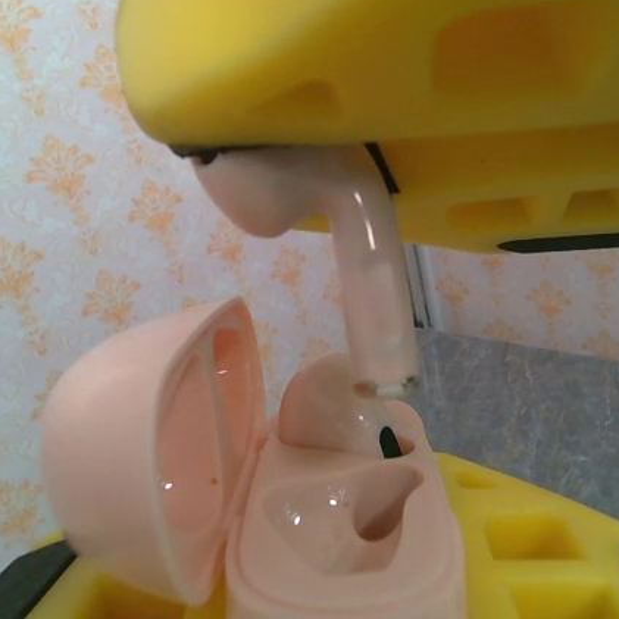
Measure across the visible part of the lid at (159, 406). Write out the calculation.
Physical size ≈ 2.7 cm
Edge pixels: (103, 569), (193, 309)
Size in pixels = √((193 − 103)² + (569 − 309)²) = 275 px
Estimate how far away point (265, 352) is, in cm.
67.5
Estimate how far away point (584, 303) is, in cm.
71.2
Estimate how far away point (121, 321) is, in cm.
53.9
